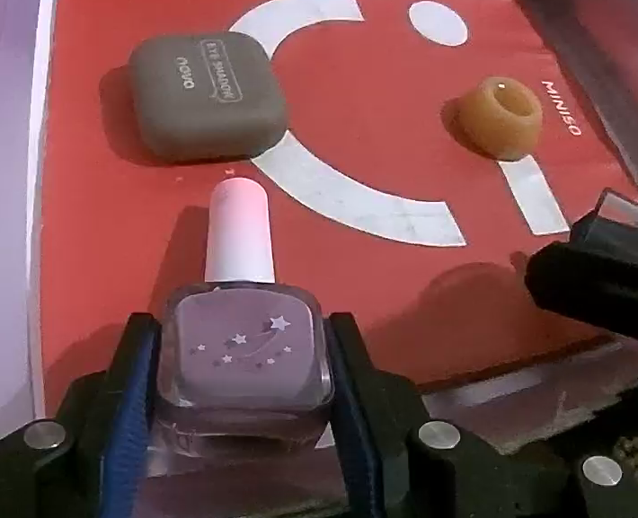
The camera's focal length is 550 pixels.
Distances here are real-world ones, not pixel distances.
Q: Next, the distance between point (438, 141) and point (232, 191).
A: Estimated: 0.102m.
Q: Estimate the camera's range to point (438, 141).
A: 0.215m.
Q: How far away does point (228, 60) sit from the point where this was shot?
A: It's 0.175m away.
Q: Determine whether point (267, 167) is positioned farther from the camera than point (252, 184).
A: Yep
